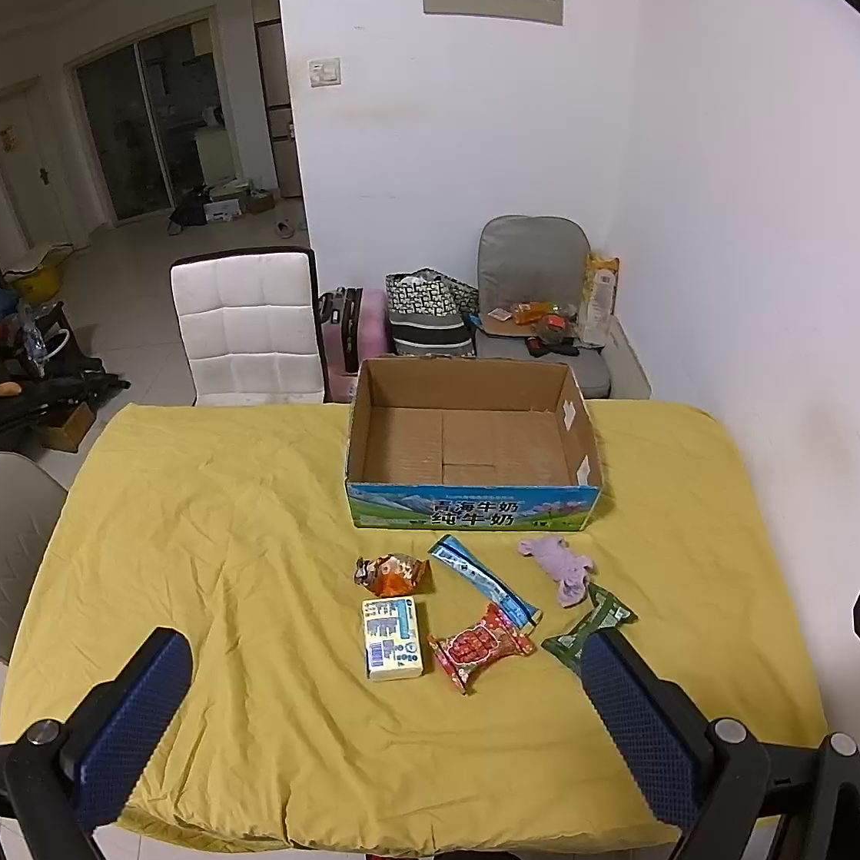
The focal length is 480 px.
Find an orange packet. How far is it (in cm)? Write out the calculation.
Position in the image: (392, 572)
Edges: (353, 576), (426, 576)
Span in the image = 426 − 353 = 73 px
True span ≈ 10.4 cm
Depth = focal length × true span / span in the image = 480 × 10.4 / 73 = 68.4 cm
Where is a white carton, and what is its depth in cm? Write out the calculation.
Position in the image: (392, 635)
Edges: (388, 598), (396, 679)
Span in the image = √((396 − 388)² + (679 − 598)²) = 81 px
True span ≈ 11.0 cm
Depth = focal length × true span / span in the image = 480 × 11.0 / 81 = 65.2 cm
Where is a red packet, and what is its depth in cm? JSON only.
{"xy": [480, 646], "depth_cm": 61.1}
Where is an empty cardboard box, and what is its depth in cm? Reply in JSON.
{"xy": [473, 445], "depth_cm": 84.6}
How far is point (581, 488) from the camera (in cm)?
64.0
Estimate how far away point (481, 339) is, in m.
1.64
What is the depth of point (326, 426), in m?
0.89
